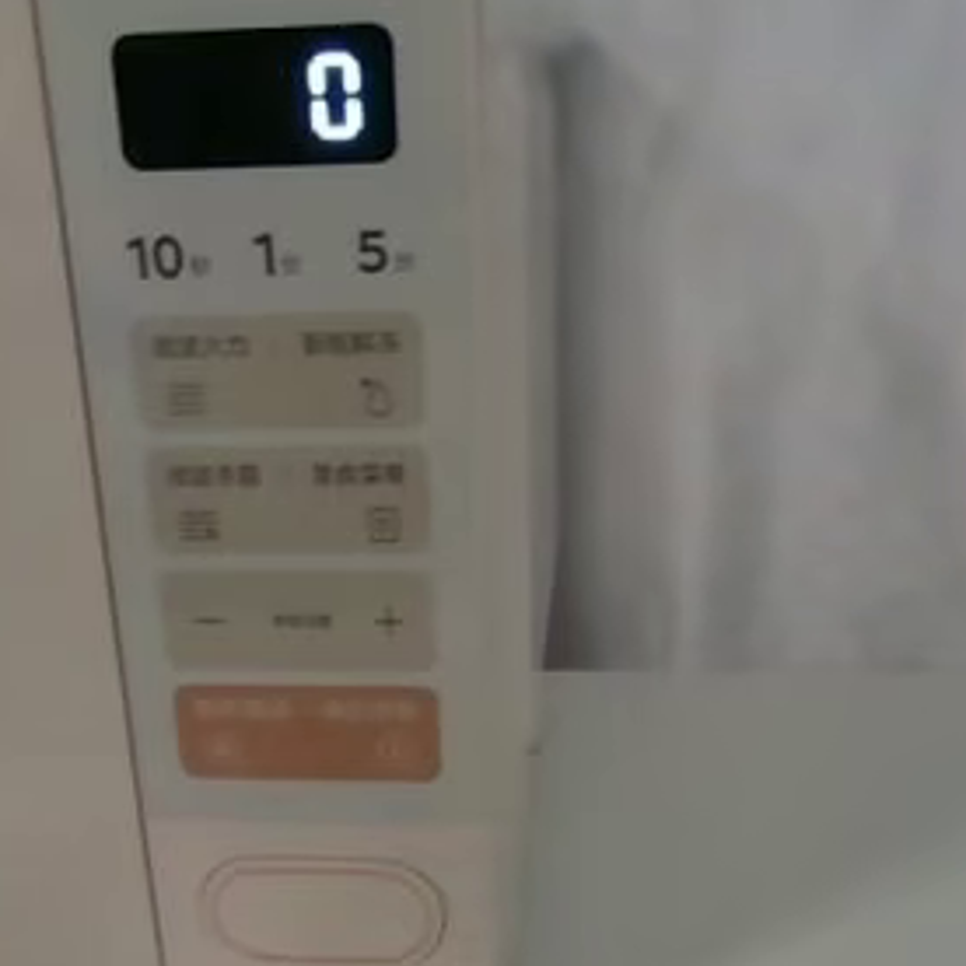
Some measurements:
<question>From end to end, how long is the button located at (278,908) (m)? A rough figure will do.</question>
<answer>0.06 m.</answer>
